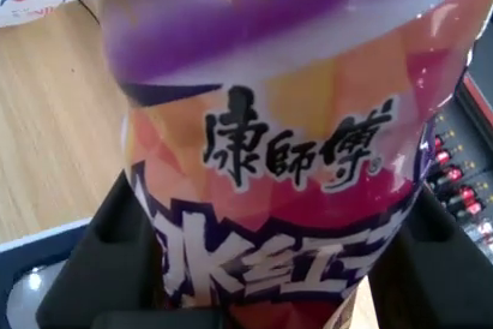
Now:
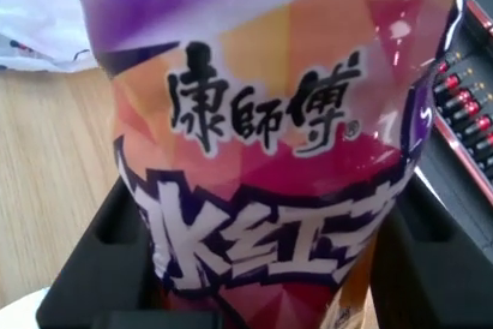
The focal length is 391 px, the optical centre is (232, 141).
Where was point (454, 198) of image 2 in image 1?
hidden
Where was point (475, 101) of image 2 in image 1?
hidden
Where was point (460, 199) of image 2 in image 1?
hidden
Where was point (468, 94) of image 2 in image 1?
hidden
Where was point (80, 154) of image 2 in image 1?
out of view
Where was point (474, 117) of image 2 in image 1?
hidden
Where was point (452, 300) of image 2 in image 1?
on the gripper
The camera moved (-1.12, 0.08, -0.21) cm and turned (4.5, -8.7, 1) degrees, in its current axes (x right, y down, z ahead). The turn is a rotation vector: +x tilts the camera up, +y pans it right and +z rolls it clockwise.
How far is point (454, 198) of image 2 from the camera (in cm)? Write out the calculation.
In image 1: hidden, so can't triangulate
Depth ≈ 159.1 cm
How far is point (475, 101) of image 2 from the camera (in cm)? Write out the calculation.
In image 1: hidden, so can't triangulate
Depth ≈ 148.4 cm
